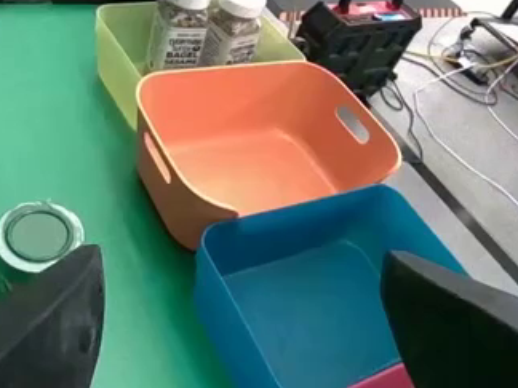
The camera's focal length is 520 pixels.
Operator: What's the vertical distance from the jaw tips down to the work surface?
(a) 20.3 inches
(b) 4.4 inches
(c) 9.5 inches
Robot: c
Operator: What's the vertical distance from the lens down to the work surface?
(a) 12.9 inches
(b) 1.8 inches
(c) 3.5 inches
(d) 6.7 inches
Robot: a
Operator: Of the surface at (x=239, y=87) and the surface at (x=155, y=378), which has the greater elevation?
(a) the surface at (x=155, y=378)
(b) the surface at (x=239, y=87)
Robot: b
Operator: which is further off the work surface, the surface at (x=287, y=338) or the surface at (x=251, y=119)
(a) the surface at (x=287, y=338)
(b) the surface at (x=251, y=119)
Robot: b
